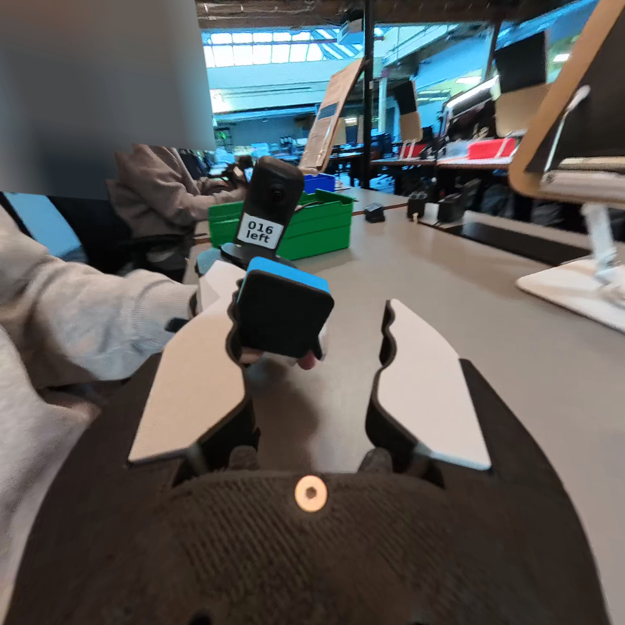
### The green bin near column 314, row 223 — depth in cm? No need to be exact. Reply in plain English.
It's roughly 52 centimetres from the lens.

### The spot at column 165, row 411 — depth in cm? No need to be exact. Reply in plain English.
It's roughly 7 centimetres from the lens.

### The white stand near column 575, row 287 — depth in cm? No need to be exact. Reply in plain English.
It's roughly 35 centimetres from the lens.

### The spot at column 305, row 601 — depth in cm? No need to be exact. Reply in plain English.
It's roughly 4 centimetres from the lens.

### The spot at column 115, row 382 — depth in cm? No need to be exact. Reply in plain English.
It's roughly 38 centimetres from the lens.

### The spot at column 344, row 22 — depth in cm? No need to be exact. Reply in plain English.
It's roughly 479 centimetres from the lens.

